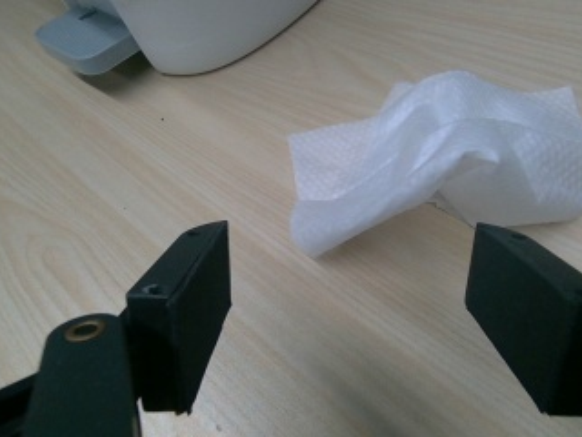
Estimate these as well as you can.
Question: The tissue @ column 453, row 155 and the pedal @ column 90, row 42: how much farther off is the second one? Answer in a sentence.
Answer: Relative to the camera, the pedal @ column 90, row 42 is deeper than the tissue @ column 453, row 155 by 4.7 in.

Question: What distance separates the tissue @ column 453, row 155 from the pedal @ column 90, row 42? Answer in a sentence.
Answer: Between the tissue @ column 453, row 155 and the pedal @ column 90, row 42, the distance is 8.6 in.

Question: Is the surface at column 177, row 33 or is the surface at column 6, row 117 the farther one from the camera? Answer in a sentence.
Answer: Comparing the surface at column 177, row 33 with the surface at column 6, row 117, the object at greater depth is the surface at column 6, row 117.

